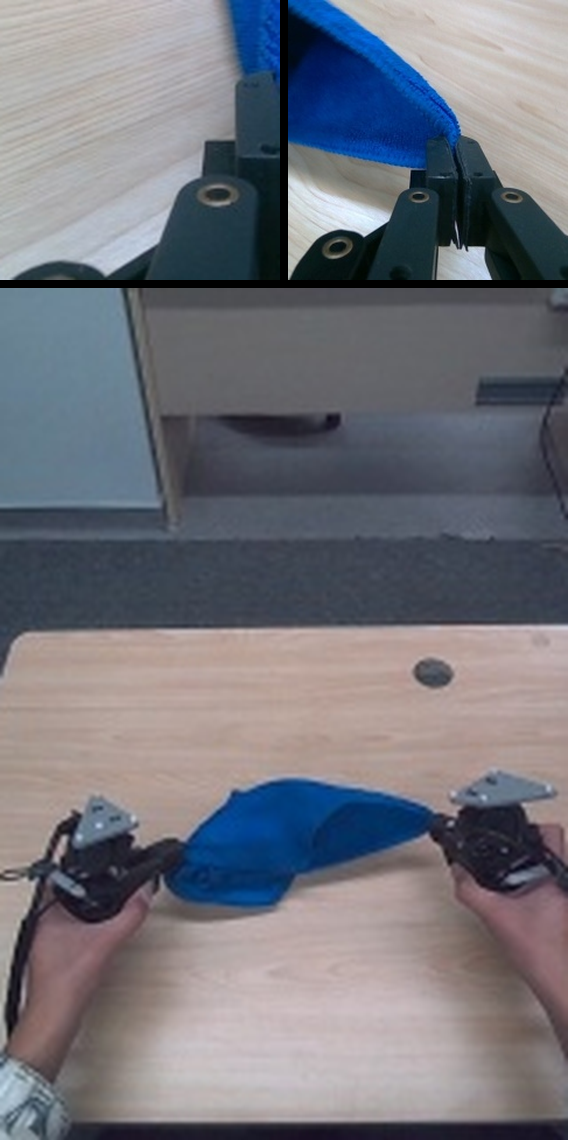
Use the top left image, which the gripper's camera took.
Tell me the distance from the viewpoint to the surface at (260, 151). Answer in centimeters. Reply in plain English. The surface at (260, 151) has a depth from the camera of 8.0 centimeters.
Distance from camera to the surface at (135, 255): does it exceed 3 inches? yes
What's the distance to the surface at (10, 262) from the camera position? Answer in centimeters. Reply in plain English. The z-distance from the camera to the surface at (10, 262) is 14.3 centimeters.
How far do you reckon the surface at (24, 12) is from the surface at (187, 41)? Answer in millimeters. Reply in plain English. Taking depth into account, the surface at (24, 12) and the surface at (187, 41) are 58 millimeters apart.
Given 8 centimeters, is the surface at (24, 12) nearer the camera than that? no
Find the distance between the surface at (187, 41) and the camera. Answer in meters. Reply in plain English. The depth of the surface at (187, 41) is 0.178 meters.
